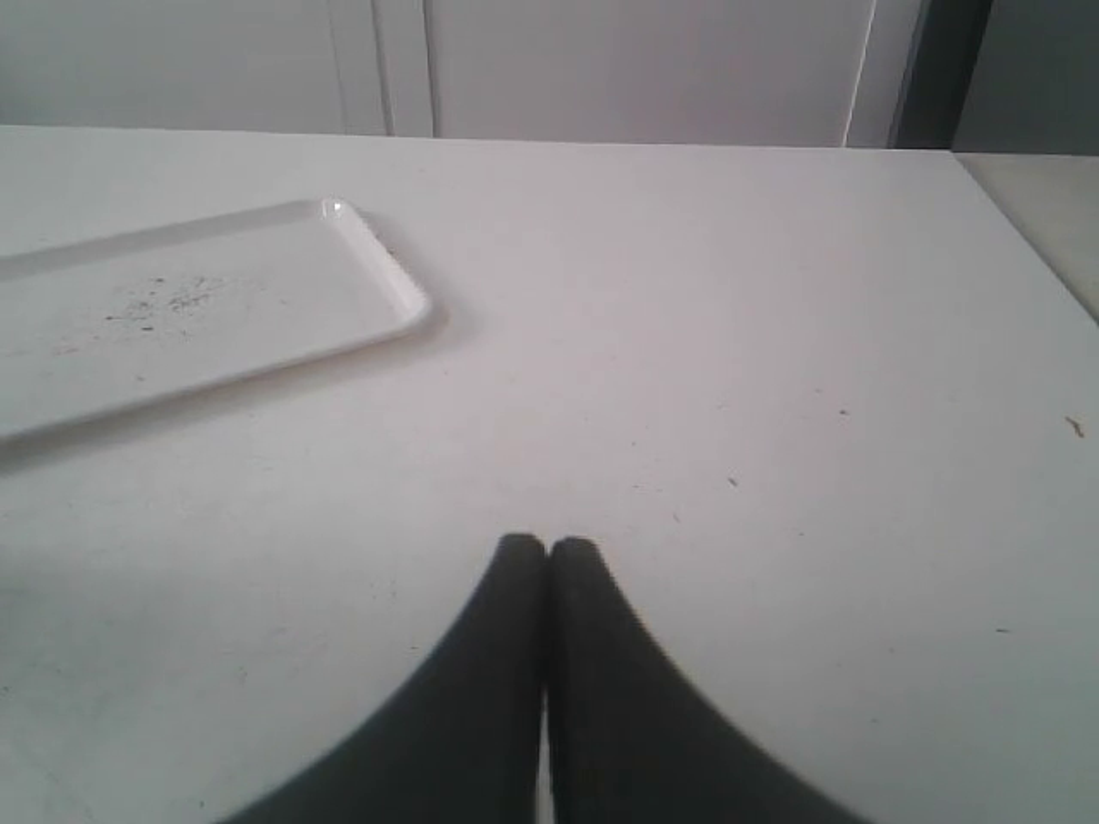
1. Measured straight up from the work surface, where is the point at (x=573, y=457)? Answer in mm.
0
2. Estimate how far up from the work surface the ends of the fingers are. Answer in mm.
157
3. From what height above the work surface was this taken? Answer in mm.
252
